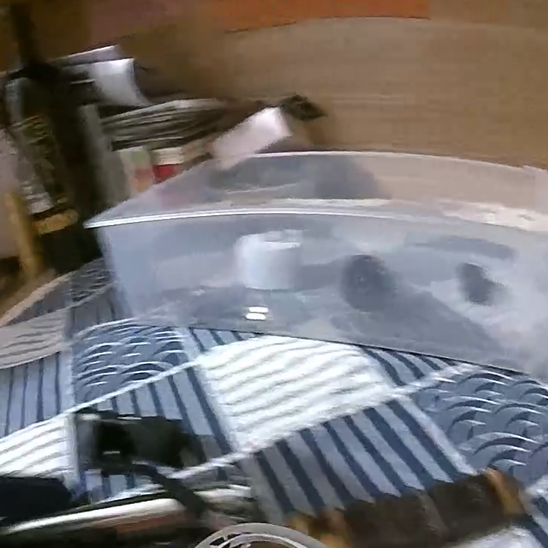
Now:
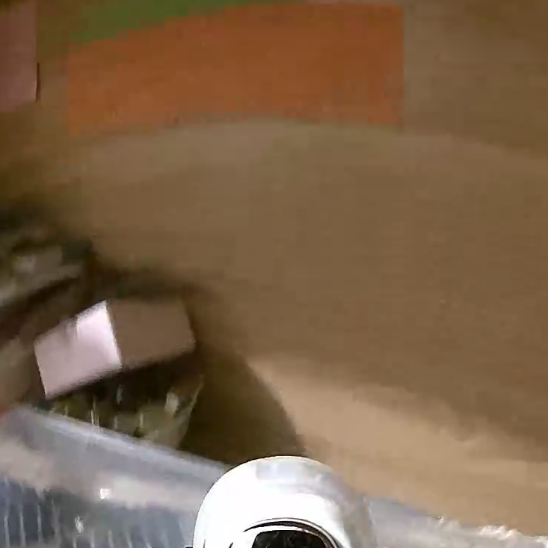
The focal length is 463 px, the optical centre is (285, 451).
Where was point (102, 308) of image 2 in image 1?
[272, 107]
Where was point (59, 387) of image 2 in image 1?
[234, 163]
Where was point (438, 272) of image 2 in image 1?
[460, 84]
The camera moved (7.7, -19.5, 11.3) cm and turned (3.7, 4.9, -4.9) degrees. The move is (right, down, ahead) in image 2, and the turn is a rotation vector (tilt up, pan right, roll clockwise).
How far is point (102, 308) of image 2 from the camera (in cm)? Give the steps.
Same point in image 1: (272, 107)
Lens distortion: too large to triangulate
Estimated depth ≈ 21.0 cm
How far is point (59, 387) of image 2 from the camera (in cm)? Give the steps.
Same point in image 1: (234, 163)
Lens distortion: too large to triangulate
Estimated depth ≈ 24.2 cm
